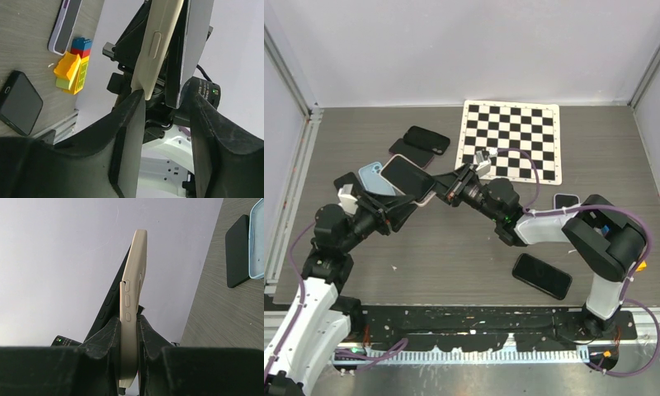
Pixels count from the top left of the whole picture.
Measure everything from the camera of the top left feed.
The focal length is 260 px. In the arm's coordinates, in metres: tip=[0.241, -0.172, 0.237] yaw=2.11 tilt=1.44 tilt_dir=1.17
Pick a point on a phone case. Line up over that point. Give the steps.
Phone case: at (163, 13)
Where the gripper would land: (164, 93)
Error right in the image ≈ 0.045 m
Error up in the image ≈ 0.035 m
Image right, in the arm's axes = (cos(yaw), sin(yaw)) = (cos(2.11), sin(2.11)) = (-0.513, 0.858)
Image up, in the arm's axes = (-sin(yaw), cos(yaw)) = (-0.858, -0.513)
Move = error right · image right + error up · image up = 0.045 · (-0.513, 0.858) + 0.035 · (-0.858, -0.513) = (-0.053, 0.021) m
Target = tip + move = (0.241, -0.172) + (-0.053, 0.021) = (0.188, -0.151) m
Distance to move = √((-0.053)² + 0.021²) = 0.057 m
Lined up before the move (within 0.02 m)? 0.057 ≥ 0.02, so no
